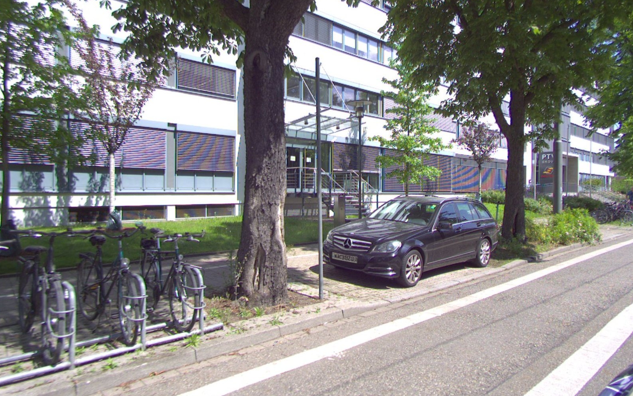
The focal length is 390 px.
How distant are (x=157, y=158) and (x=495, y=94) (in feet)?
44.8

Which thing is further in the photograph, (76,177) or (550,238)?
(76,177)

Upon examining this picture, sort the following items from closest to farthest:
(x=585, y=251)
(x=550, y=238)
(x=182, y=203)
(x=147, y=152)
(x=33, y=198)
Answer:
(x=585, y=251) < (x=550, y=238) < (x=33, y=198) < (x=182, y=203) < (x=147, y=152)

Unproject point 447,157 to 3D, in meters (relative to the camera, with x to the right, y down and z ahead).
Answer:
(9.51, -2.81, 29.01)

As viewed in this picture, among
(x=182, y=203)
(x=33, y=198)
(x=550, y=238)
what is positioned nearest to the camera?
(x=550, y=238)

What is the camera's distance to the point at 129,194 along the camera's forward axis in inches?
611

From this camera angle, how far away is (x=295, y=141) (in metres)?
21.6

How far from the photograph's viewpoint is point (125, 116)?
505 inches

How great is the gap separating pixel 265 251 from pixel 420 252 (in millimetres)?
4115

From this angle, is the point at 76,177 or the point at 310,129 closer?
the point at 76,177

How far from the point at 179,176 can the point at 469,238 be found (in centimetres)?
1290

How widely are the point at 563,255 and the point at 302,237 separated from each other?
6625 millimetres

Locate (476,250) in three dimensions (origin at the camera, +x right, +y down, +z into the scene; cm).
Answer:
(344, 109, 865)

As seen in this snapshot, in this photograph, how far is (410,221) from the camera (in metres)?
7.35

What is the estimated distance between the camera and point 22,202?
43.3 feet

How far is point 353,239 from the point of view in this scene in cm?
683

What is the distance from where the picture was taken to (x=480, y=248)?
8393 millimetres

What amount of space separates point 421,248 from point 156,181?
42.1ft

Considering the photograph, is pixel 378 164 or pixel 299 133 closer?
pixel 299 133

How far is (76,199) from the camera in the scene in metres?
14.3

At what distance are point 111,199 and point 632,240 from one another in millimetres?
16259

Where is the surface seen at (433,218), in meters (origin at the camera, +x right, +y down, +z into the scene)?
(2.17, 0.36, 7.46)

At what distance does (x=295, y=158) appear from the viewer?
19197 mm
